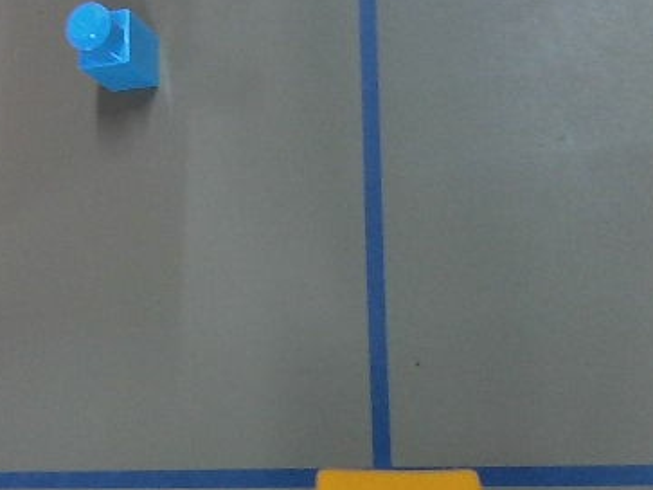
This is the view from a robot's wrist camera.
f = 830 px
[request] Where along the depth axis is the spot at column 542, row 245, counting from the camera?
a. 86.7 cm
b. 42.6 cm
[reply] b
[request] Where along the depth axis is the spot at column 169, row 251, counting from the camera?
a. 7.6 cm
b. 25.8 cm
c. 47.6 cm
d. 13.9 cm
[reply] c
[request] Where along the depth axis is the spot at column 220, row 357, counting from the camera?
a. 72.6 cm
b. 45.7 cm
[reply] b
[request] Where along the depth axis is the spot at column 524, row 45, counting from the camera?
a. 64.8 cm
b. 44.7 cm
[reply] b
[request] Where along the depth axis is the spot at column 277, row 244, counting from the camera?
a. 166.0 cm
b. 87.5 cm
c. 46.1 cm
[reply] c
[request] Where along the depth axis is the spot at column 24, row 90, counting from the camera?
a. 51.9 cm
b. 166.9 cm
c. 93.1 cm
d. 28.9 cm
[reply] a
